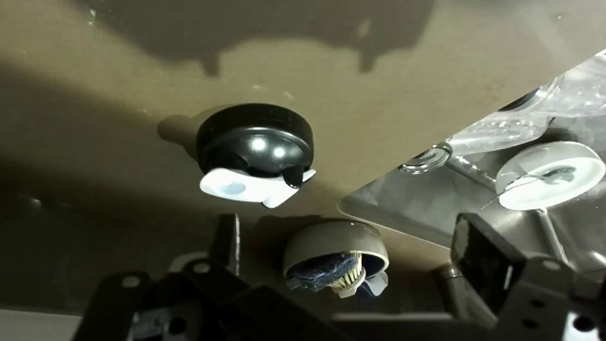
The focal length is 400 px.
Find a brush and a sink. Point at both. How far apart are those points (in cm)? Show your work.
Brush: pixel (348, 278), depth ≈ 47.6 cm
Sink: pixel (401, 204), depth ≈ 56.3 cm
Offset across the image ≈ 12.4 cm
Depth offset = 56.3 - 47.6 = 8.7 cm
Total distance = sqrt(offset across the image^2 + depth offset^2) = sqrt(12.4^2 + 8.7^2) = 15.1 cm
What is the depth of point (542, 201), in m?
0.76
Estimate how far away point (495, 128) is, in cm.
52.5
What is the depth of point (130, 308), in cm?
9.6
